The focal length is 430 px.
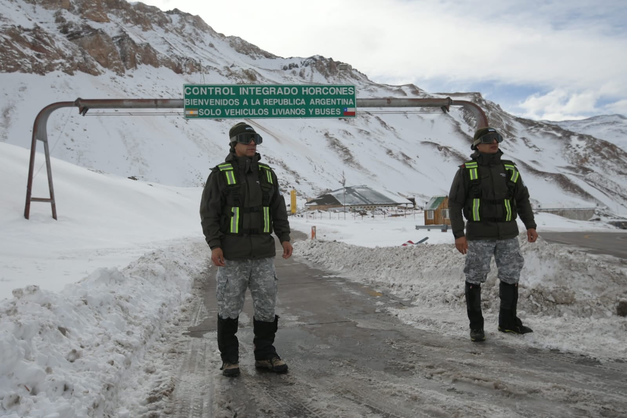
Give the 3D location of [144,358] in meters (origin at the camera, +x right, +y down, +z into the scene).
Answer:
(-1.53, 1.35, 3.87)

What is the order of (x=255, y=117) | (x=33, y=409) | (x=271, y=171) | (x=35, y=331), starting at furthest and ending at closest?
(x=255, y=117) → (x=271, y=171) → (x=35, y=331) → (x=33, y=409)

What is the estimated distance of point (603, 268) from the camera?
552cm

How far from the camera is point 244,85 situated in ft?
42.8

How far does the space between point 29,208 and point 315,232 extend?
11331 millimetres

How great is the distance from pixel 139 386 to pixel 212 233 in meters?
1.29

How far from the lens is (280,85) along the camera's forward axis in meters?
13.5

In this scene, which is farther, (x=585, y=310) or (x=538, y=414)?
(x=585, y=310)

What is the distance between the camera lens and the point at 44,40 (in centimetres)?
7925

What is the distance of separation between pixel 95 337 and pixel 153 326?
1.01 meters

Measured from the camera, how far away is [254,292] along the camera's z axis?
3719mm

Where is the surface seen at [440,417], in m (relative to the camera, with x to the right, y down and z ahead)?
(0.82, 1.34, 2.75)

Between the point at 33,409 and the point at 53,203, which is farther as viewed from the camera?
the point at 53,203

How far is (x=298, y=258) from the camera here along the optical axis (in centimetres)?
1199

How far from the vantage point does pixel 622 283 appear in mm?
5371

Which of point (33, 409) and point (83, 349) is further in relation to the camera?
point (83, 349)

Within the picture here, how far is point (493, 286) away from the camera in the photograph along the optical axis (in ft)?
18.6

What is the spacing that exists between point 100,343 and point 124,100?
10.7 m

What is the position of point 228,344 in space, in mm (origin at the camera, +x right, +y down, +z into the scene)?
(-716, 1141, 3621)

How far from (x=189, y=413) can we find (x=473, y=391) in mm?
2011

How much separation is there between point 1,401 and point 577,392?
3.65 metres

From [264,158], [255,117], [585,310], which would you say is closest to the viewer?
[585,310]

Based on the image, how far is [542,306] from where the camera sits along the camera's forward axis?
16.7 feet
